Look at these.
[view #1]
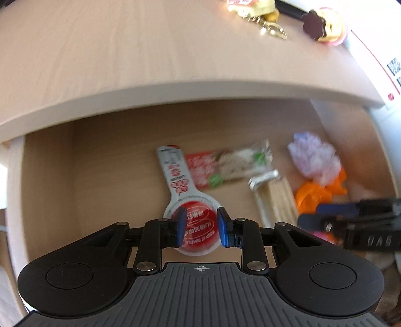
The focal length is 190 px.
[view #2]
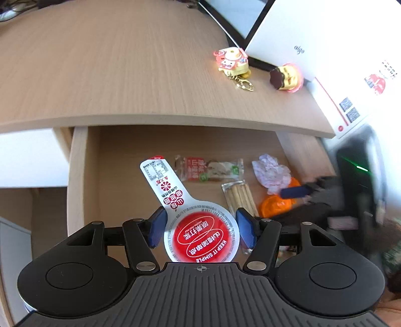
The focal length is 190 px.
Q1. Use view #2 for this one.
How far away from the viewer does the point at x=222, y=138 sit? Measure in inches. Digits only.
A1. 15.4

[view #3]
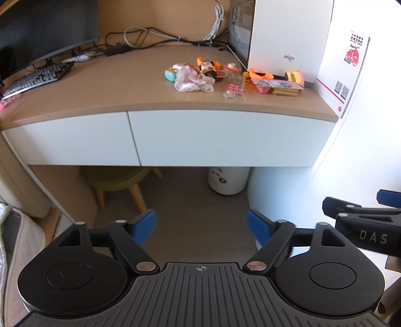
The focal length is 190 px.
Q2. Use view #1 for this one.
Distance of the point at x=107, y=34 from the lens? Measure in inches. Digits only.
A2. 4.1

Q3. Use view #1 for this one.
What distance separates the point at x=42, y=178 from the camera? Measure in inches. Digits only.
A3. 4.4

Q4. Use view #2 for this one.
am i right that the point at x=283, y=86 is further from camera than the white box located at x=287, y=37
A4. Yep.

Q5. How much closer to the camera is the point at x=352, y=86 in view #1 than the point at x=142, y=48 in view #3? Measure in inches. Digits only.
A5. 19.9

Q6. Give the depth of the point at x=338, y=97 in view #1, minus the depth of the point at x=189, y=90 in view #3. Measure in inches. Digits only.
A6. -8.1

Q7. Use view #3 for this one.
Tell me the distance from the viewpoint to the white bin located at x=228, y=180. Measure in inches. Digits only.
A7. 40.9

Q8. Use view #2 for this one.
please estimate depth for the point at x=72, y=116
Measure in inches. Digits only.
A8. 6.8

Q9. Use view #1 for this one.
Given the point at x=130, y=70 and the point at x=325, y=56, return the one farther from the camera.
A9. point at x=325, y=56

